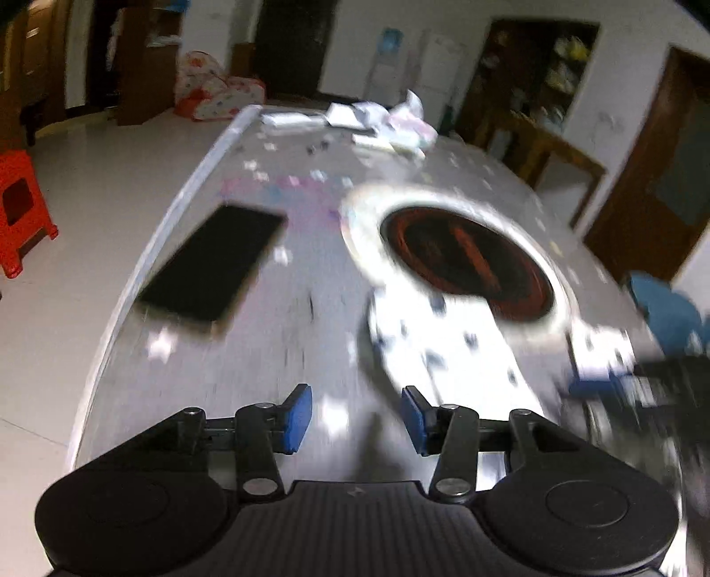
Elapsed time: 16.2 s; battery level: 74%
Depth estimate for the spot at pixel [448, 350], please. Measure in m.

0.23 meters

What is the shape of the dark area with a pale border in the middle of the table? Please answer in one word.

Round

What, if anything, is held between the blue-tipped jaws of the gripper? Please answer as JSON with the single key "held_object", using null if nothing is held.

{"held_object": null}

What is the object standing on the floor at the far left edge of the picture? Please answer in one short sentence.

It is a red plastic stool.

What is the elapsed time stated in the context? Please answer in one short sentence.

The elapsed time is 16.2 s.

